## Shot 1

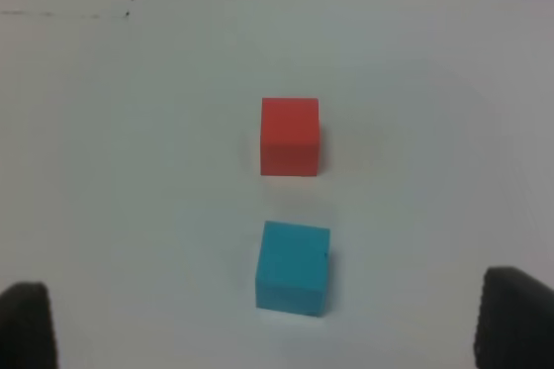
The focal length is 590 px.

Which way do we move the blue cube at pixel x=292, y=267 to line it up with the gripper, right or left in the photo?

Left

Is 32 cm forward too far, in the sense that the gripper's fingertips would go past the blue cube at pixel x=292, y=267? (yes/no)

Yes

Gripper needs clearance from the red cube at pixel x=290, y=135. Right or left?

Left

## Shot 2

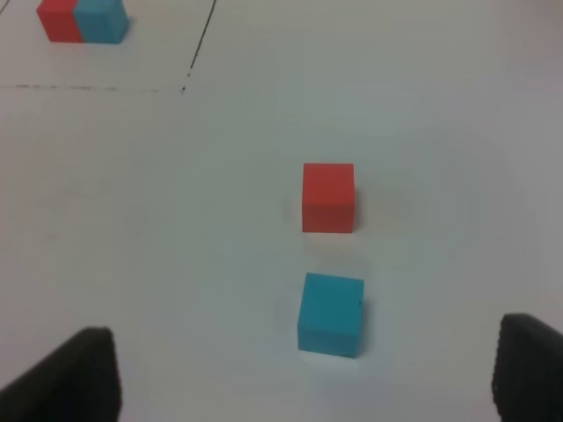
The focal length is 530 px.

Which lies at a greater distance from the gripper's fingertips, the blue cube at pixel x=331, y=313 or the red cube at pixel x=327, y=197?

The red cube

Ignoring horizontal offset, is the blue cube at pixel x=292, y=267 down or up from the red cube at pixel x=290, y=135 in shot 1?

Down

